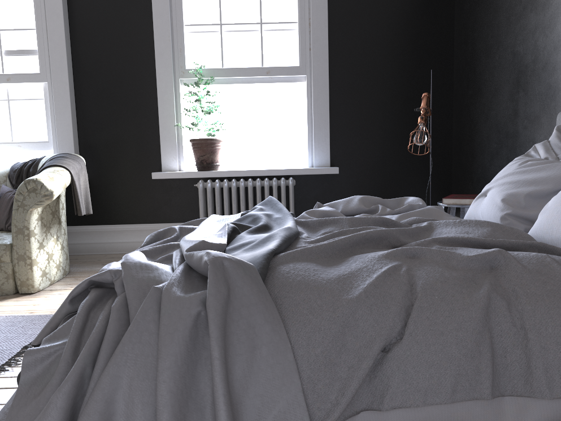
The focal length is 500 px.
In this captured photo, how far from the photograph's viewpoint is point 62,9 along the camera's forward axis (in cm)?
528

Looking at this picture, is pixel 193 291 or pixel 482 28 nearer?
pixel 193 291

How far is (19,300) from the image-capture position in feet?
12.8

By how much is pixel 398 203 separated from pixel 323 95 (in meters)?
2.77

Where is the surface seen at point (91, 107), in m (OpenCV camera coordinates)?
(-2.07, -1.13, 5.53)

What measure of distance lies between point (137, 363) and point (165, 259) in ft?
2.11

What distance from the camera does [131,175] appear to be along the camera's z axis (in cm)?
562

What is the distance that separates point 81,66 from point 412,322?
5070 mm

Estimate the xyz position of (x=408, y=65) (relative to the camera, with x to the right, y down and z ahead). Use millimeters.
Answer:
(1408, -1587, 5525)

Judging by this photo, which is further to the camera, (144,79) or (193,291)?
(144,79)

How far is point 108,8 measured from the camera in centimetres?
542

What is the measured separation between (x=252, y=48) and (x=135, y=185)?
1.98 meters

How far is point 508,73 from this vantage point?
4261mm

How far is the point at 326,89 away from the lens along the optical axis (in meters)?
5.41

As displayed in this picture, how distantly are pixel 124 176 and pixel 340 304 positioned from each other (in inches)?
179

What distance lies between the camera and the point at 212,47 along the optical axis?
17.7 feet

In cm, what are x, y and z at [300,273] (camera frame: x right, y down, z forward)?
(7, 22, 172)

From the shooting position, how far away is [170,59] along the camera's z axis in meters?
5.35

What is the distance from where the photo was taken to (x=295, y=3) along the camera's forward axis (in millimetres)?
5353

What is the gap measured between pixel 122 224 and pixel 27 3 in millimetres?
2521

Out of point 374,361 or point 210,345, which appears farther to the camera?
point 374,361

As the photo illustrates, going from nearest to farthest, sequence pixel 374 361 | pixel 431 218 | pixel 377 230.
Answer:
pixel 374 361 < pixel 377 230 < pixel 431 218

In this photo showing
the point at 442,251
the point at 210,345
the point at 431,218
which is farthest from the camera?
the point at 431,218
